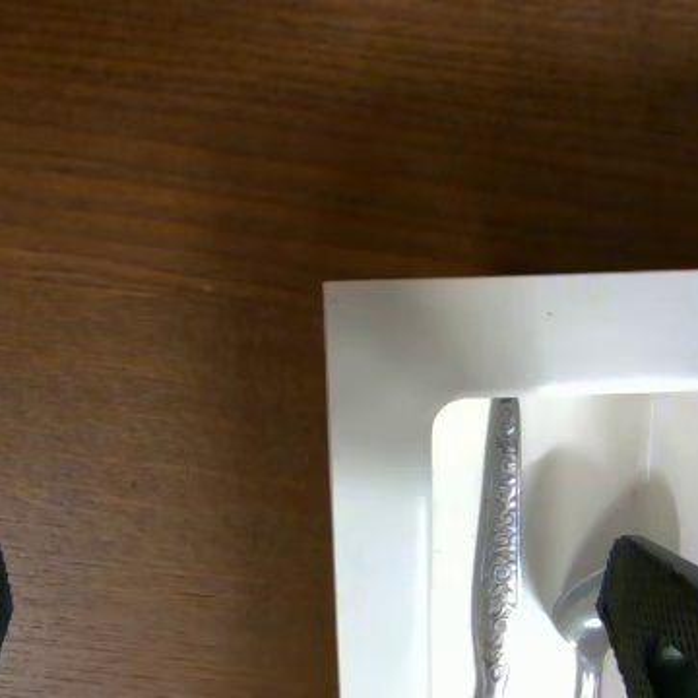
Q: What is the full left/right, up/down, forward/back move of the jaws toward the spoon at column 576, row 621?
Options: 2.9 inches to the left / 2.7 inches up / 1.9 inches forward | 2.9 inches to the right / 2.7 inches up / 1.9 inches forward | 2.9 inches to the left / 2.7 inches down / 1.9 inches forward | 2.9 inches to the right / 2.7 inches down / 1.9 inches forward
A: 2.9 inches to the right / 2.7 inches down / 1.9 inches forward
